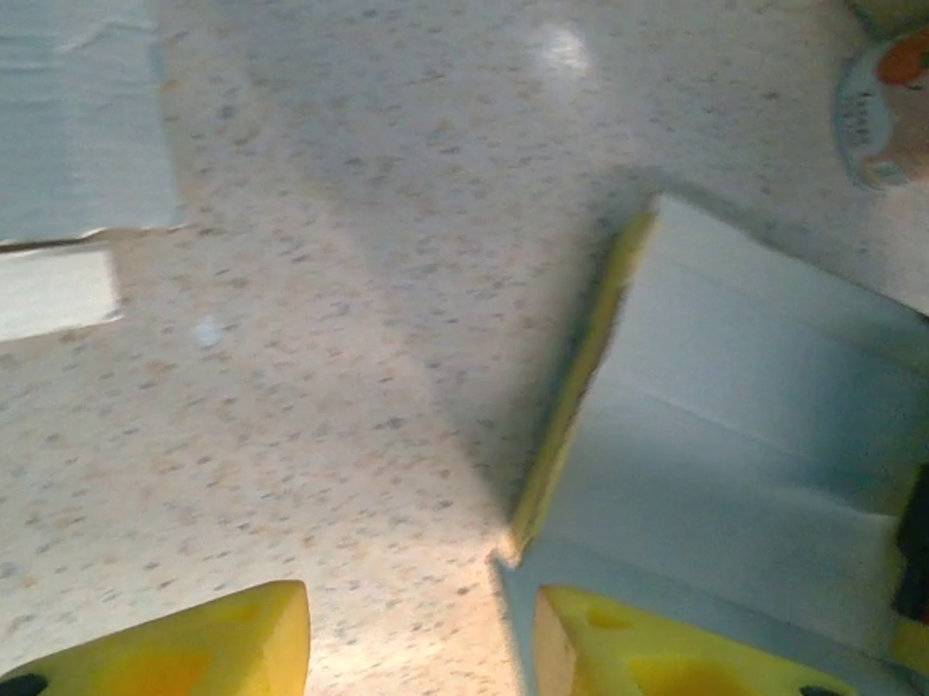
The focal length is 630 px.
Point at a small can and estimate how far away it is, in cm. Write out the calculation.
Position in the image: (881, 109)
Opposite edges: (881, 44), (881, 188)
Size in the image = 188 - 44 = 144 px
Real size ~ 6.8 cm
Distance from the camera = focal length * real size / size in the image = 630 * 6.8 / 144 = 29.8 cm
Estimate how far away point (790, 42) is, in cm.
30.1
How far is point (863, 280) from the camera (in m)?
0.34
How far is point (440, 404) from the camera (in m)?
0.24
